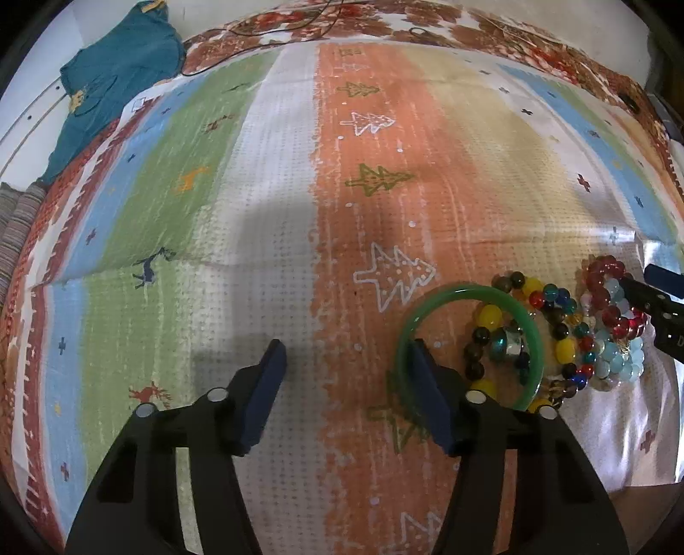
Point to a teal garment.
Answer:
[115, 86]

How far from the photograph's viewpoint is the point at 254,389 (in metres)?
0.08

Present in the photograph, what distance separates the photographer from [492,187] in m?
0.15

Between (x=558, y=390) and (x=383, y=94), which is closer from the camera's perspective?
(x=558, y=390)

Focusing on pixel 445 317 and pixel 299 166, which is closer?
pixel 445 317

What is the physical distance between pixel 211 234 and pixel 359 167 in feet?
0.33

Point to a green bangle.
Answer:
(470, 294)

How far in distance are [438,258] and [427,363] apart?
0.200 ft

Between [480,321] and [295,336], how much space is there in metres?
0.09

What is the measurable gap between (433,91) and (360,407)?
28.4cm

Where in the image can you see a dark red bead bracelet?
(606, 299)

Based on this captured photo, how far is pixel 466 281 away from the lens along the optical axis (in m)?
0.13

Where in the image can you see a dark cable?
[265, 33]

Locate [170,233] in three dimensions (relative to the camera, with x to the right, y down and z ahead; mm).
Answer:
(-115, -32, 143)

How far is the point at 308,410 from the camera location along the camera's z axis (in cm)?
10.2

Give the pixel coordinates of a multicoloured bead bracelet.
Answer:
(564, 348)

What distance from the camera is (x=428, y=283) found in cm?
12.7

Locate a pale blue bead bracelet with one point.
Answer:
(619, 366)

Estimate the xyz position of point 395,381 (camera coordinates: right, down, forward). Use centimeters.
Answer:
(2.2, 4.4, 10.9)

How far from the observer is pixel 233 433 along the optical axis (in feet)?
0.20

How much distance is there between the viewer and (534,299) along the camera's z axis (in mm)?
111

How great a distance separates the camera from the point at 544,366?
10.4 centimetres

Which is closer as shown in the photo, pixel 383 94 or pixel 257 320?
pixel 257 320
